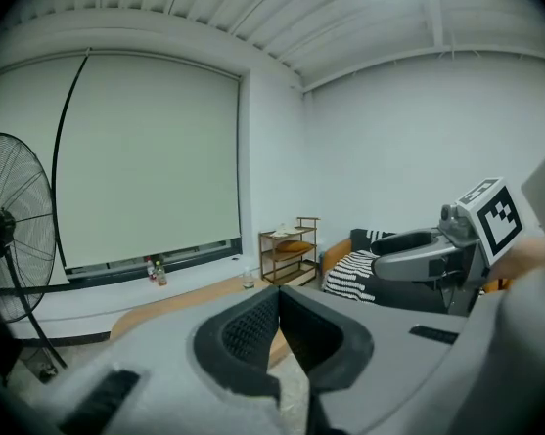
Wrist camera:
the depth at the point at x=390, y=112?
It's about 122.2 cm away.
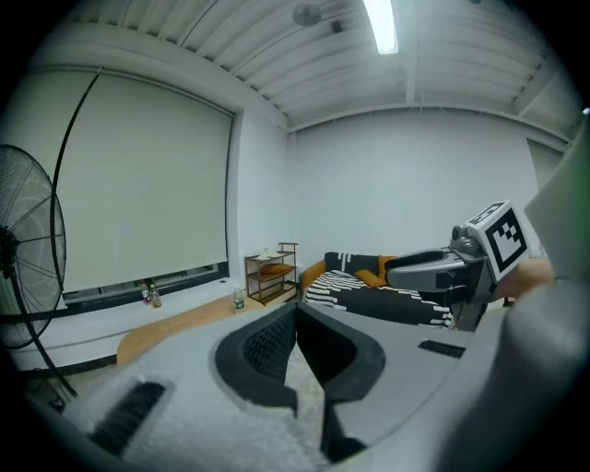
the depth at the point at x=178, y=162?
It's about 106.4 cm away.
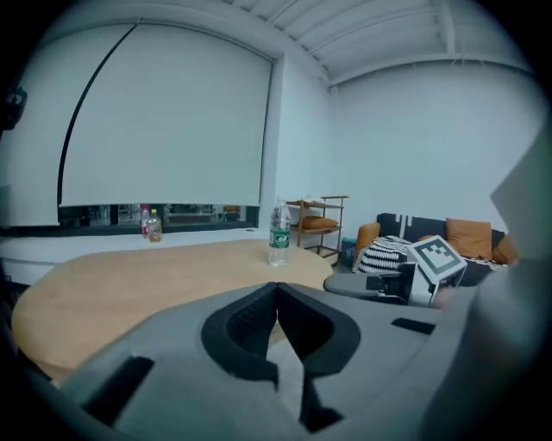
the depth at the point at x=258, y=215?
It's about 135.8 cm away.
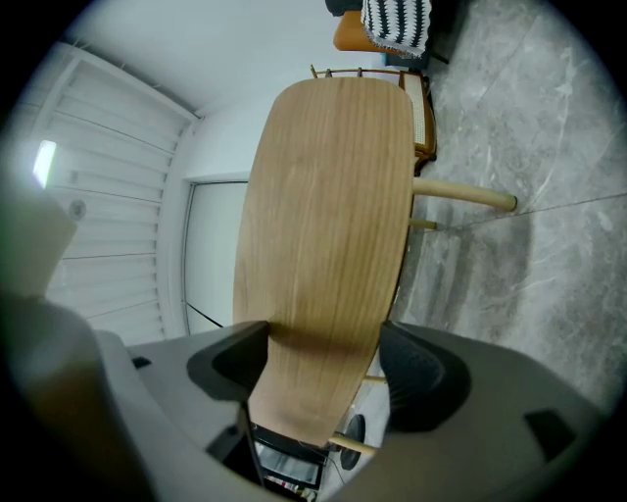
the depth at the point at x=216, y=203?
It's about 156.3 cm away.
